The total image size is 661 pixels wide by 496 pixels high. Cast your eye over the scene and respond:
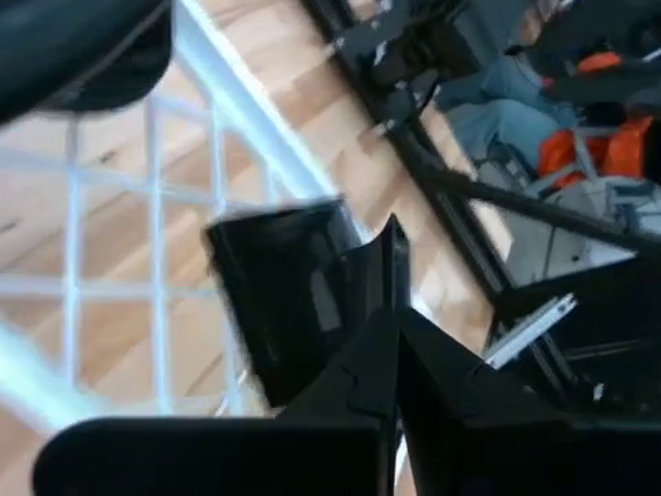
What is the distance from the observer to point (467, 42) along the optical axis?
0.460 meters

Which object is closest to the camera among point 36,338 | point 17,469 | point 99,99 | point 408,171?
point 99,99

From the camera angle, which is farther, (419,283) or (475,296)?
(475,296)

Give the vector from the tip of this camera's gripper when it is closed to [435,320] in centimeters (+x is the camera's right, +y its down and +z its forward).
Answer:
(10.9, 6.5, 41.2)

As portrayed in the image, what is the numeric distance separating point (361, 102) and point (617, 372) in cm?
58.7

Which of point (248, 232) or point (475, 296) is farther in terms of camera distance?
point (475, 296)

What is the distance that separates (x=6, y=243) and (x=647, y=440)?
11.50 inches

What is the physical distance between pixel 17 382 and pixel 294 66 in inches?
16.76

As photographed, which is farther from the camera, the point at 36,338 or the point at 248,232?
the point at 36,338

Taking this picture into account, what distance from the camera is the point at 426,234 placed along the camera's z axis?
56.2cm

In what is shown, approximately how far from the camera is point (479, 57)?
1.533ft

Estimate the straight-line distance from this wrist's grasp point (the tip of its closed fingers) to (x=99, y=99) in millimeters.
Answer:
99

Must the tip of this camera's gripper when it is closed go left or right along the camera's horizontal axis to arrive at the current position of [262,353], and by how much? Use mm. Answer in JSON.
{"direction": "left", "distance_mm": 38}

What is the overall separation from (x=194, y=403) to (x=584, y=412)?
0.620 m

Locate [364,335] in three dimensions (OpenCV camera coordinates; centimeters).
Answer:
(0.7, 1.7, 8.7)

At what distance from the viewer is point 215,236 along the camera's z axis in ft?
0.493

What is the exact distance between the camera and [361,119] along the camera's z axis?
1.758 feet

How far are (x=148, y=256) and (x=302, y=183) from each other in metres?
0.139

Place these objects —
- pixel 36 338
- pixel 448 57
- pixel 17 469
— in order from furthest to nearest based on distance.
1. pixel 448 57
2. pixel 36 338
3. pixel 17 469

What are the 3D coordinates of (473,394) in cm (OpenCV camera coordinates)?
(2.1, 2.1, 6.3)

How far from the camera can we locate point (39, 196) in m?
0.265

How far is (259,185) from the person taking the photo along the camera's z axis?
0.388m

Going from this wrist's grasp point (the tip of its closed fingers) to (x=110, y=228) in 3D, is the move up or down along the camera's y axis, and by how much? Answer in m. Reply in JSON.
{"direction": "up", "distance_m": 0.033}

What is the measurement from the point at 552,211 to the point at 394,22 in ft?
0.948

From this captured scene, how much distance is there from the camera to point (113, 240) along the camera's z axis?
0.940 ft

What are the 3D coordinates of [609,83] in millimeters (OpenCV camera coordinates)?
(155, -92, 238)

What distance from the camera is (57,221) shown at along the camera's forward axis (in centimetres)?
26.7
